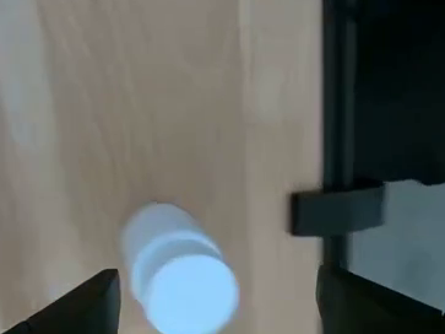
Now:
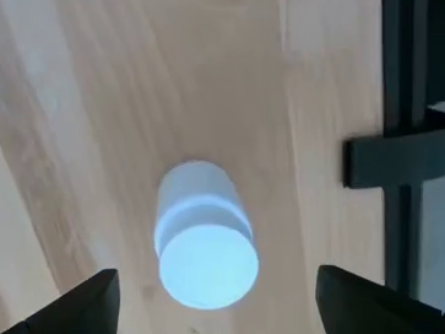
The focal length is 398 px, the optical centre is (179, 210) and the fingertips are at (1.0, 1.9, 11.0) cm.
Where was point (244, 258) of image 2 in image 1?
[224, 288]
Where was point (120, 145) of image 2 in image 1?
[90, 186]
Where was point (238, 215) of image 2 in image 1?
[215, 250]
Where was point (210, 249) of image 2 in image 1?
[195, 280]
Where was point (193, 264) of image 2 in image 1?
[178, 295]
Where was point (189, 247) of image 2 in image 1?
[176, 278]
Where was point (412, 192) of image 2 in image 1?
[344, 241]
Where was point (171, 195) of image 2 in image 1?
[142, 233]
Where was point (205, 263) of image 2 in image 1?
[188, 293]
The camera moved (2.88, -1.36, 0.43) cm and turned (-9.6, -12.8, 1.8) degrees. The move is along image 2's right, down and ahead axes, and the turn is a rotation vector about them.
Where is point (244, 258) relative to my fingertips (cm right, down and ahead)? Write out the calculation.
In image 1: (224, 288)
Lens distortion: small
Corrected for the turn = (224, 288) rotated by (9.6, 12.8, -1.8) degrees = (318, 219)
Disparity in x = 318 - 244 = 74 px
Pixels from centre = 318 - 179 = 139 px
Depth = (focal length * move right - pixels from centre * move ahead) / disparity = (398 * 2.88 - 139 * 0.43) / 74 = (1146.24 - 59.77) / 74 = 1086.47 / 74 = 14.7 cm
Right of the camera = (x - centre x) * depth / focal length = (244 - 179) * 14.7 / 398 = 2.4 cm
Down from the camera = (y - centre y) * depth / focal length = (258 - 210) * 14.7 / 398 = 1.8 cm
From the fingertips = (right, down, depth) - fingertips = (2.4, 1.8, 14.7) - (1.0, 1.9, 11.0) = (1.4, -0.1, 3.7) cm
Between the fingers? no
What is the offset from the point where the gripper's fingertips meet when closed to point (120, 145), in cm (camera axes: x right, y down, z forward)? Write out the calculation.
In image 1: (90, 186)
Lens distortion: small
Corrected for the turn = (90, 186) rotated by (9.6, 12.8, -1.8) degrees = (178, 120)
Disparity in x = 178 - 120 = 58 px
Pixels from centre = 178 - 179 = -1 px
Depth = (focal length * move right - pixels from centre * move ahead) / disparity = (398 * 2.88 - (-1) * 0.43) / 58 = (1146.24 - (-0.43)) / 58 = 1146.67 / 58 = 19.8 cm
Right of the camera = (x - centre x) * depth / focal length = (120 - 179) * 19.8 / 398 = -2.9 cm
Down from the camera = (y - centre y) * depth / focal length = (145 - 210) * 19.8 / 398 = -3.2 cm
From the fingertips = (right, down, depth) - fingertips = (-2.9, -3.2, 19.8) - (1.0, 1.9, 11.0) = (-3.9, -5.1, 8.8) cm
Between the fingers? no
